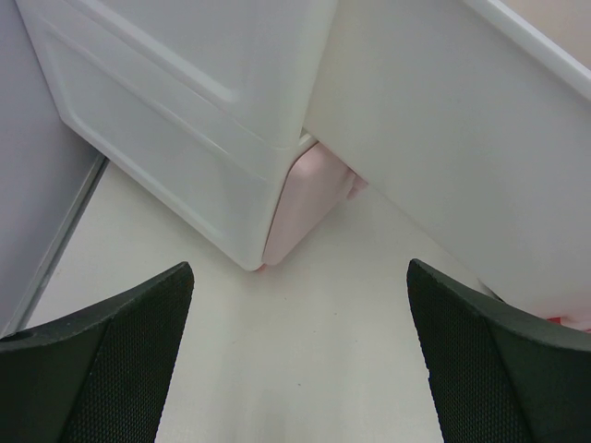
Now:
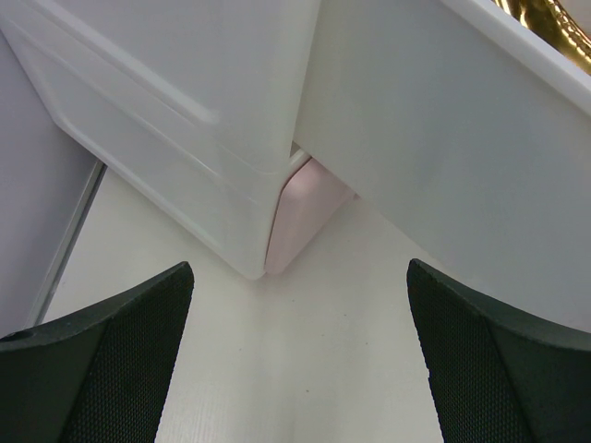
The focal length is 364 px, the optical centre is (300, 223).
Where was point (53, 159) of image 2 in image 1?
[55, 153]
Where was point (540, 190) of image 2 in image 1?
[526, 149]
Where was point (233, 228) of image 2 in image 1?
[237, 213]
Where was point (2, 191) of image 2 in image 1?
[5, 177]
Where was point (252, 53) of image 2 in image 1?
[280, 28]
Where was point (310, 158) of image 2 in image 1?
[317, 142]
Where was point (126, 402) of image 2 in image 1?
on the gripper
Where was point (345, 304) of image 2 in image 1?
[337, 304]
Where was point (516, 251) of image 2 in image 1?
[505, 214]
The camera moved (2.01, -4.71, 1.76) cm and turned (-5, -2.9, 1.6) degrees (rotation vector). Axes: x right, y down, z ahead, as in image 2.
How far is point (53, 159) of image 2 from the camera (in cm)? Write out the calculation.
In image 1: (55, 153)
Lens distortion: small
With the camera's turn undone = (55, 153) rotated by (5, 2.9, -1.6) degrees = (74, 129)
Disparity in y = 129 - 159 = -30 px
Pixels from centre = 129 - 223 = -94 px
Depth = (focal length · move down - pixels from centre · move ahead) / disparity = (364 · (-4.71) - (-94) · 1.76) / (-30) = (-1714.44 - (-165.44)) / (-30) = -1549 / (-30) = 51.6 cm
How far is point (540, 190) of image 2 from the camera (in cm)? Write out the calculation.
In image 1: (526, 149)
Lens distortion: small
With the camera's turn undone = (526, 149) rotated by (5, 2.9, -1.6) degrees = (555, 105)
Disparity in y = 105 - 190 = -85 px
Pixels from centre = 105 - 223 = -118 px
Depth = (focal length · move down - pixels from centre · move ahead) / disparity = (364 · (-4.71) - (-118) · 1.76) / (-85) = (-1714.44 - (-207.68)) / (-85) = -1506.76 / (-85) = 17.7 cm
